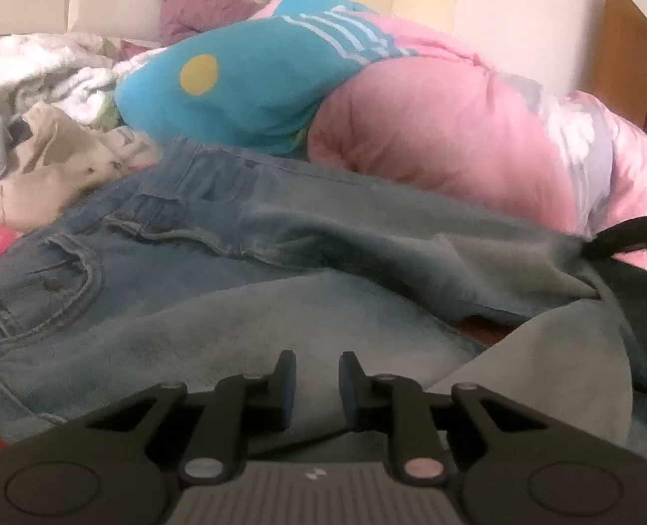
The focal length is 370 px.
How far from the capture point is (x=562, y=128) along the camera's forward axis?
41.5 cm

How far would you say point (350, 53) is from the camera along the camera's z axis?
394 millimetres

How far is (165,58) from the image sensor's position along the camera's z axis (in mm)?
427

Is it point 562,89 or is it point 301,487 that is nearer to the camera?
point 301,487

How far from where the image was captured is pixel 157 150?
47.7 cm

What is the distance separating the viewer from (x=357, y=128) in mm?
430

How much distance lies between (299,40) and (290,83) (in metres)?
0.065

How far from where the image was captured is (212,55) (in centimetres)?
40.6

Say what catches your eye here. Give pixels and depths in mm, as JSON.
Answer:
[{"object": "jeans", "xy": [192, 251], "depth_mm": 245}]

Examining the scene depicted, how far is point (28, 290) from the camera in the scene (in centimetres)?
16.5

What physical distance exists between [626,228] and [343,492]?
0.316 metres

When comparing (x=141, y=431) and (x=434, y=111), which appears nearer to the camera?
(x=141, y=431)

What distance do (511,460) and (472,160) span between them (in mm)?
404

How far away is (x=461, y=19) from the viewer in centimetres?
192.0

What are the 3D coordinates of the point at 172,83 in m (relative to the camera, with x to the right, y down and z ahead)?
(-0.195, -0.236, 0.419)

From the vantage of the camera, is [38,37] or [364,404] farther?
[38,37]

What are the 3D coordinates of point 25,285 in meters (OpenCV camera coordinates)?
(-0.175, 0.012, 0.167)

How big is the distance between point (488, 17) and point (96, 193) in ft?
8.399
